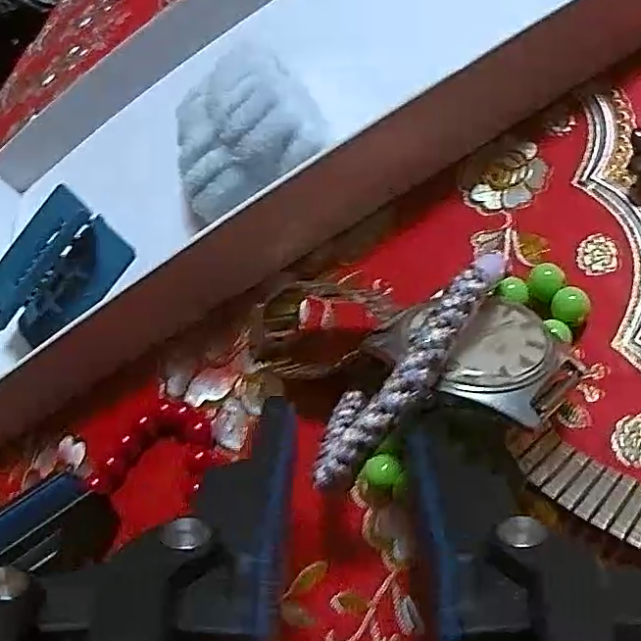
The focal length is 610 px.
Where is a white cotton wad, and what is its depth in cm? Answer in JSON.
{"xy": [251, 123], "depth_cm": 18.8}
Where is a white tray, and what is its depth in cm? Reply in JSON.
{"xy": [436, 3], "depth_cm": 24.9}
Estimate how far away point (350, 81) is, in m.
0.245
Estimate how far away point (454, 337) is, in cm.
11.8
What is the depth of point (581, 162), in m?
0.166
